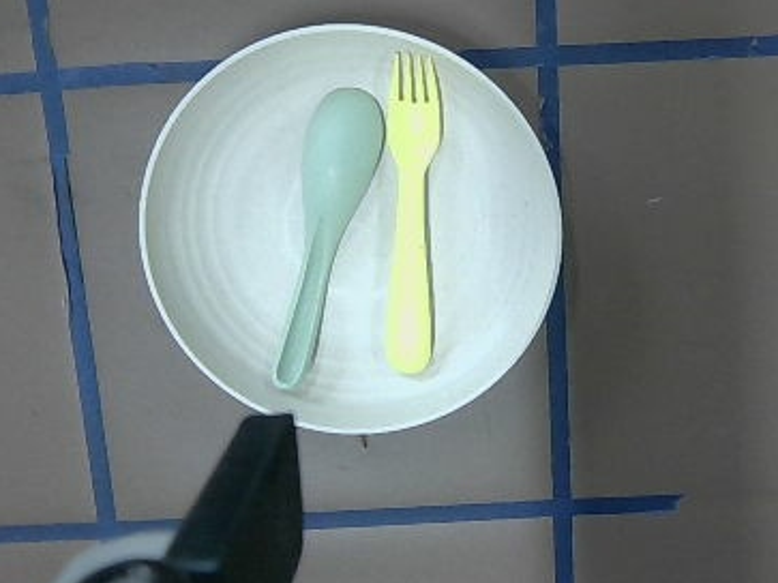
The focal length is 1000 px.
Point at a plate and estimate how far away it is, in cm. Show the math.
Location: (219, 223)
Endpoints: (140, 228), (560, 228)
Apparent size = 560 - 140 = 420 px
Actual size ≈ 19.8 cm
Distance = focal length * actual size / apparent size = 1000 * 19.8 / 420 = 47.1 cm
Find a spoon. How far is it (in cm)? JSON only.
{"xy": [343, 142], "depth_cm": 47.6}
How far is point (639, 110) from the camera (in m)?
0.490
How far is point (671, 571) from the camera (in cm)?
53.8
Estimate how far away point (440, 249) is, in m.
0.500
